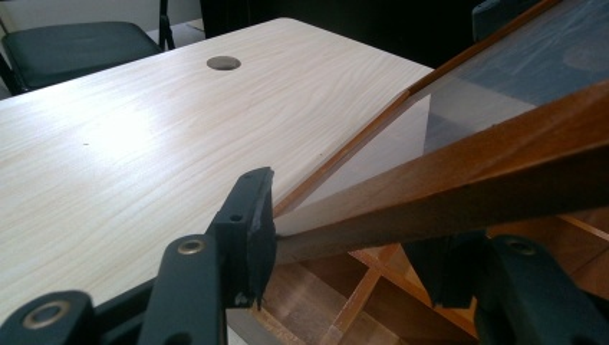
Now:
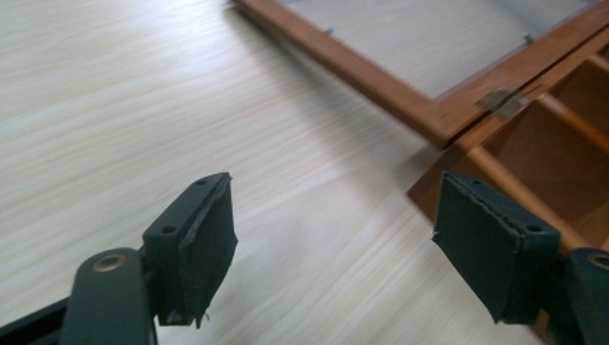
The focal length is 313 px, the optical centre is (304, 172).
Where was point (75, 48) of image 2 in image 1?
out of view
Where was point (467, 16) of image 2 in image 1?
[300, 137]
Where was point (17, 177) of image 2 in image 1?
out of view
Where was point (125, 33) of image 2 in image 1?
out of view
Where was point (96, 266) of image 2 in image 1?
on the gripper
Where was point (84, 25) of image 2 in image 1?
out of view
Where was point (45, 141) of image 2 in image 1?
out of view
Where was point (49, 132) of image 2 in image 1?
out of view
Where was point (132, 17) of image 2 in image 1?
out of view
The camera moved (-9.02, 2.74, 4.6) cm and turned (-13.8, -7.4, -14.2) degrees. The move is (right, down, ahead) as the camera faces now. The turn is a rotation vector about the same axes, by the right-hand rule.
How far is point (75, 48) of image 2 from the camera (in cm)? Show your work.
In image 1: out of view, so can't triangulate
Estimated depth ≈ 19.1 cm
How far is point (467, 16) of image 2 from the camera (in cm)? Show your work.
In image 1: (300, 137)
Lens distortion: small
Without the rotation = (300, 137) rotated by (13.8, 7.4, 14.2) degrees = (360, 62)
Shift in x = 360 − 467 = -107 px
Pixels from centre = 360 − 304 = 56 px
Depth = (focal length × move right − pixels from centre × move ahead) ÷ shift = (313 × (-9.02) − 56 × 4.6) ÷ (-107) = (-2823.26 − 257.6) ÷ (-107) = -3080.86 ÷ (-107) = 28.8 cm
